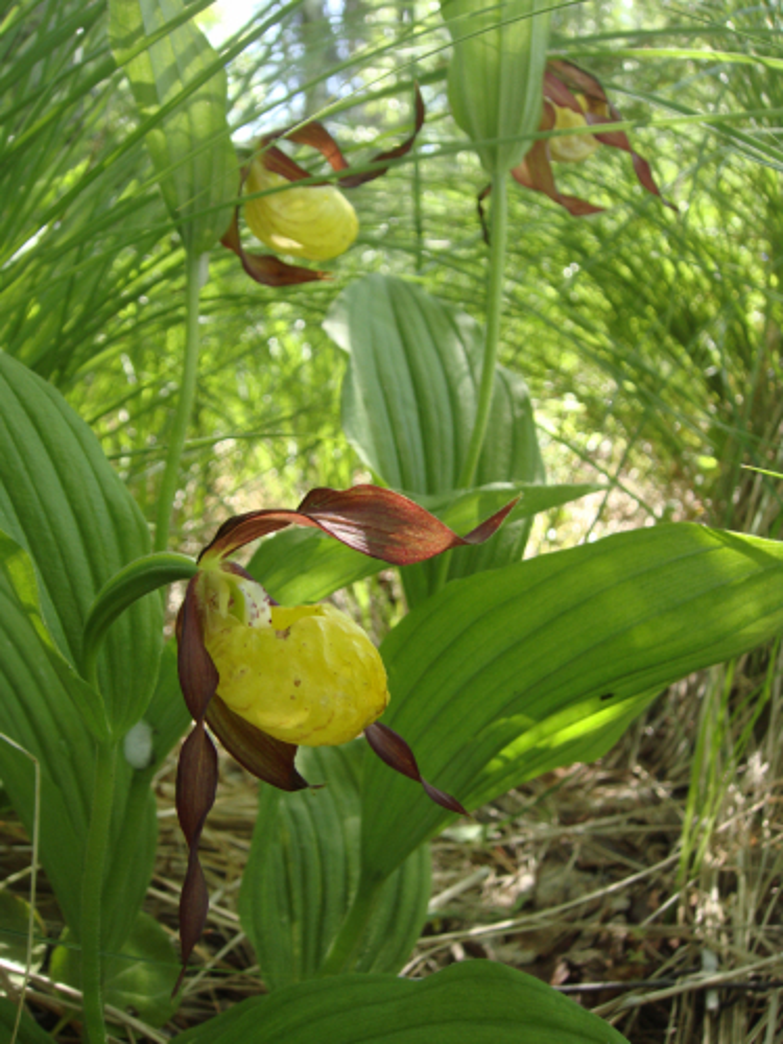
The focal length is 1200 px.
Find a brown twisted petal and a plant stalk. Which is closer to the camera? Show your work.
Brown twisted petal: pixel (195, 765), depth ≈ 20.8 cm
Plant stalk: pixel (491, 351), depth ≈ 28.8 cm
Comparison: 20.8 < 28.8
Answer: brown twisted petal
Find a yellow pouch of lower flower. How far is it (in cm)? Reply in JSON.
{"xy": [301, 675], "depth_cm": 20.7}
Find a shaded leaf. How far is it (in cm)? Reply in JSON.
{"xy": [429, 406], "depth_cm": 32.4}
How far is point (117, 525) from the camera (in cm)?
23.5
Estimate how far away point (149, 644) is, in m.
0.231
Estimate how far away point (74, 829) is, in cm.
26.3
